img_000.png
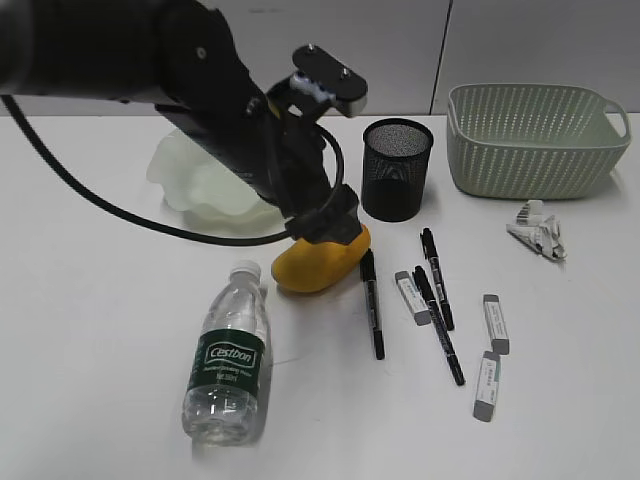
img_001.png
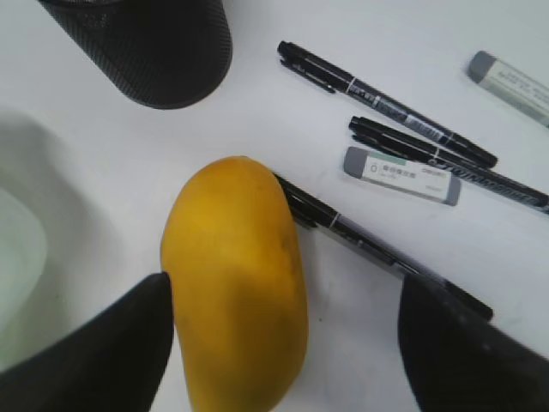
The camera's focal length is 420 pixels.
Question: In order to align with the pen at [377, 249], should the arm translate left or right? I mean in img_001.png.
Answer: right

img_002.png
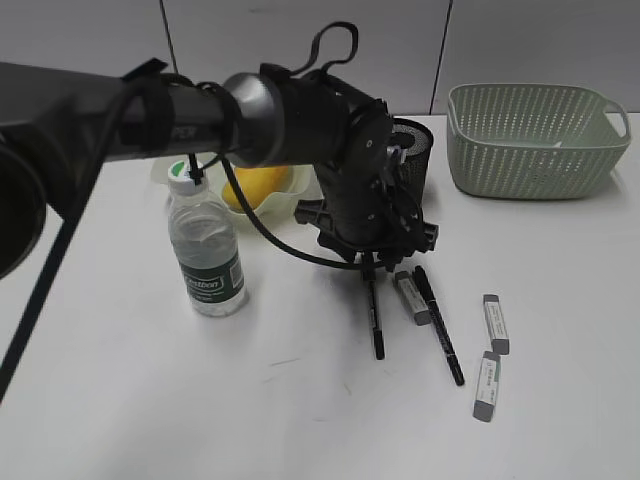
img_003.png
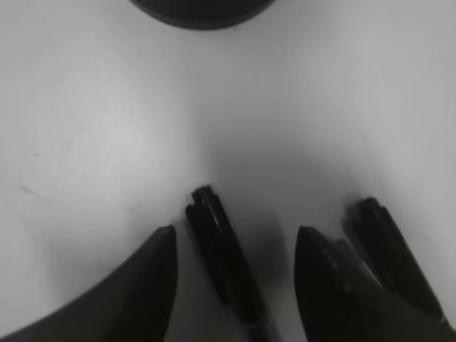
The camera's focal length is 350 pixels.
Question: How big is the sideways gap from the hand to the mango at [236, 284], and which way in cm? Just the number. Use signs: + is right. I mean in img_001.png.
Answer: -1.7

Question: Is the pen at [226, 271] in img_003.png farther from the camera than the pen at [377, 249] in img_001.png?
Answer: no

